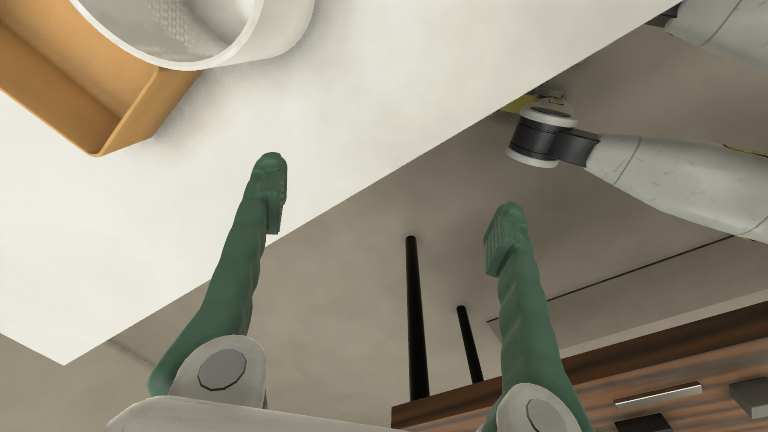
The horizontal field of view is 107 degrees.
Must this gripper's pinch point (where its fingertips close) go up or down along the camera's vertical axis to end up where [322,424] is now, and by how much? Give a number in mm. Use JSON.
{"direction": "down", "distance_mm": 47}

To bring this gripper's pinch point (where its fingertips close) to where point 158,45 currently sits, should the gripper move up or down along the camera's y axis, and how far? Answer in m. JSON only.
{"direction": "up", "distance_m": 0.091}

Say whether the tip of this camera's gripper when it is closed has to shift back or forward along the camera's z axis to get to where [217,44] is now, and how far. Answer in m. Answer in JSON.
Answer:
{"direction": "forward", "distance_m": 0.044}

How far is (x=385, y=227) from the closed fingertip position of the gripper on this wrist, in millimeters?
1046

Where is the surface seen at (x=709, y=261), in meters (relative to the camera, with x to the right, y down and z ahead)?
(1.385, 0.194, 1.218)

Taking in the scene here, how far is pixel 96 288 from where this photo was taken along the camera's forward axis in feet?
1.31

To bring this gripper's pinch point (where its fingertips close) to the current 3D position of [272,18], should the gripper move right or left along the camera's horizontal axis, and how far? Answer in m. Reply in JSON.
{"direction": "left", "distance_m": 0.066}

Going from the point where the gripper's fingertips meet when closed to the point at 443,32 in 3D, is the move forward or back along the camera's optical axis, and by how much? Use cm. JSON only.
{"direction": "forward", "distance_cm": 4.9}

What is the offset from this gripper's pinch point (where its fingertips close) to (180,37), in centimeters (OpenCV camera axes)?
(-14.1, -11.0, 1.6)

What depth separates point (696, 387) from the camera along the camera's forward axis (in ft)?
1.54

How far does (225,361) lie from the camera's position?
64mm

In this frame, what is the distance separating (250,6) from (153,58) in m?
0.10

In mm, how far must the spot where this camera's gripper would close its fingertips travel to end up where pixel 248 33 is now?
115

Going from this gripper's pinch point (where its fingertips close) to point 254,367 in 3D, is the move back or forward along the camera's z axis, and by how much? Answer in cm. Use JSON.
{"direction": "back", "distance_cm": 11.1}

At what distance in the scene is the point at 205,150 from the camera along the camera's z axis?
28.6cm

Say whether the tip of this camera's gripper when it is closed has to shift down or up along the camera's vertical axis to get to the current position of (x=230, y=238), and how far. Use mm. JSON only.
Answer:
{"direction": "down", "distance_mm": 18}

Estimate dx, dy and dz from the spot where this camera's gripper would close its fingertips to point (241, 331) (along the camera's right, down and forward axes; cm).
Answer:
(-4.5, 4.2, -9.5)

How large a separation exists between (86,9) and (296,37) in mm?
115

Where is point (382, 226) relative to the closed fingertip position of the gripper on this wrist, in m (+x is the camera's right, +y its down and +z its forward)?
(-0.011, 0.054, 1.042)

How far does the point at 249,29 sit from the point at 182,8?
0.12m
